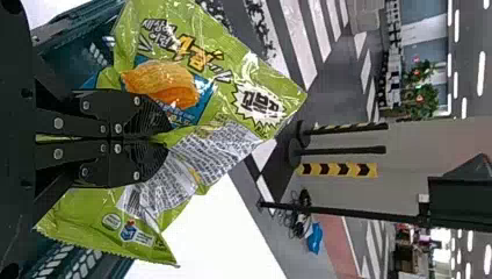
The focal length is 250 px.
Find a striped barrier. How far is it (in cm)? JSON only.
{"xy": [342, 170], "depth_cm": 249.2}
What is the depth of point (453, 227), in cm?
137.2
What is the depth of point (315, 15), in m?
3.568
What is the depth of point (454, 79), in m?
9.716
